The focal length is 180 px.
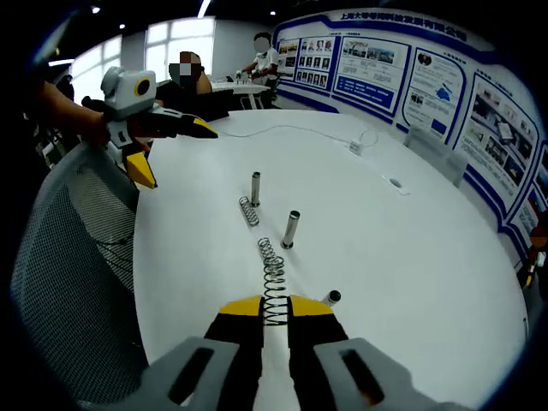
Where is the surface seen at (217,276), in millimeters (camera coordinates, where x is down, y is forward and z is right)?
(75, 195, -70)

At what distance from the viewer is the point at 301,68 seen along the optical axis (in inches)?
105.58

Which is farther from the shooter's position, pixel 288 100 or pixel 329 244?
pixel 288 100

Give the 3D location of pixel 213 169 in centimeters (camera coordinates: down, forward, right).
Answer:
(-9.0, 35.4, -13.2)

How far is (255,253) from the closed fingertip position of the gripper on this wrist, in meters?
0.104

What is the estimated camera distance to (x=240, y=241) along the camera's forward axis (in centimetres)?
23.5

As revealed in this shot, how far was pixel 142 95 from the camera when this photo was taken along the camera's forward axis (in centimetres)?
15.3

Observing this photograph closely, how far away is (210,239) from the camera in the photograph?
23.1 cm

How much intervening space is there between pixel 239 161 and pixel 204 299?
30.1cm

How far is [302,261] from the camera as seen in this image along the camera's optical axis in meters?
0.224

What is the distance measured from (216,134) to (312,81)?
3362 millimetres

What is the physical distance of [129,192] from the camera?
0.264m

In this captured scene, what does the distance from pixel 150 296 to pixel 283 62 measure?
14.943 ft

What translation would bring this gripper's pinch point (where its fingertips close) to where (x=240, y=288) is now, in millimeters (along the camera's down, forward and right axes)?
(24, 63, -46)

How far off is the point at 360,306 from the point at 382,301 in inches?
1.40

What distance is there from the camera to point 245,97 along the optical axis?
6.641 feet

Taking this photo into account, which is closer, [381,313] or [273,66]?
[381,313]

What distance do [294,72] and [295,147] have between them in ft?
12.099

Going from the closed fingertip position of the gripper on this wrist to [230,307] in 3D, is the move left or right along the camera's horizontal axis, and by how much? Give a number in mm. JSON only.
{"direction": "left", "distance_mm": 28}

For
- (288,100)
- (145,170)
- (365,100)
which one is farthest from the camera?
(288,100)

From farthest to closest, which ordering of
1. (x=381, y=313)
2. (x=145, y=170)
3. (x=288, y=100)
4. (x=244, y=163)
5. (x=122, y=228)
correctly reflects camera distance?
(x=288, y=100) > (x=122, y=228) > (x=244, y=163) > (x=381, y=313) > (x=145, y=170)

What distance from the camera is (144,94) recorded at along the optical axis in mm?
155

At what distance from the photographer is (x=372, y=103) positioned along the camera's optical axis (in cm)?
184.1

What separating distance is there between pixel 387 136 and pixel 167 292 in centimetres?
115.4

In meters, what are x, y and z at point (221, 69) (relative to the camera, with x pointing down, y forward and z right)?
(-3.464, 3.221, -1.353)

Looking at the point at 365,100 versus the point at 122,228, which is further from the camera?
the point at 365,100

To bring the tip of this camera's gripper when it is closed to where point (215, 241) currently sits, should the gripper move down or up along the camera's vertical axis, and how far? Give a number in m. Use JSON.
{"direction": "up", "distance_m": 0.023}
